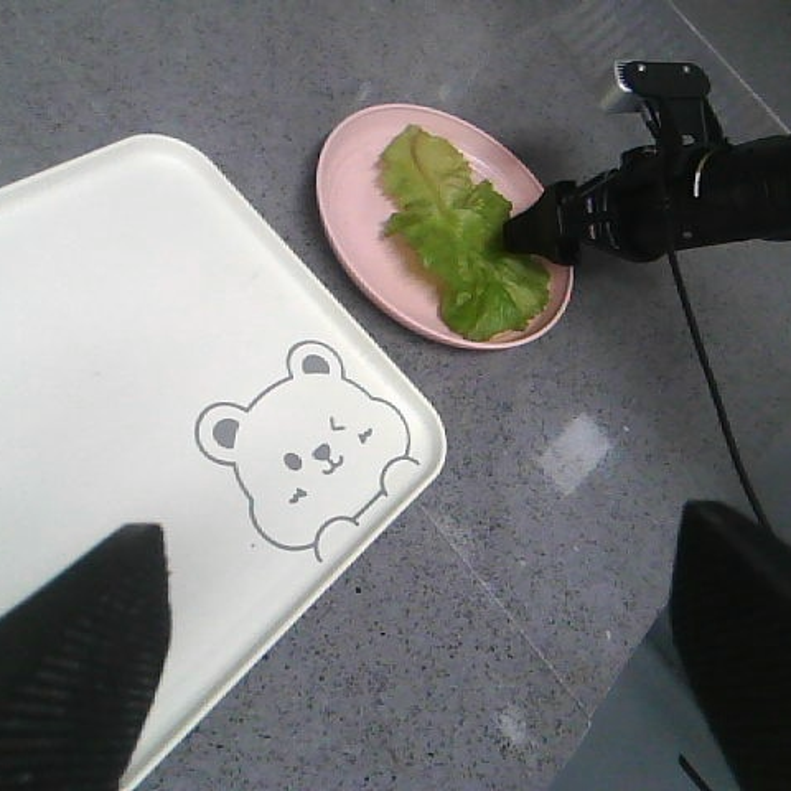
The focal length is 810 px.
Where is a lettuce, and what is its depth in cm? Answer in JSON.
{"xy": [449, 218], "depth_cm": 55.9}
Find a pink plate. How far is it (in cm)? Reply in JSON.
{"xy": [355, 205], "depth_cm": 54.3}
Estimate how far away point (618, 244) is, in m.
0.525
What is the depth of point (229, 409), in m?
0.438
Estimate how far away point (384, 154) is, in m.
0.574
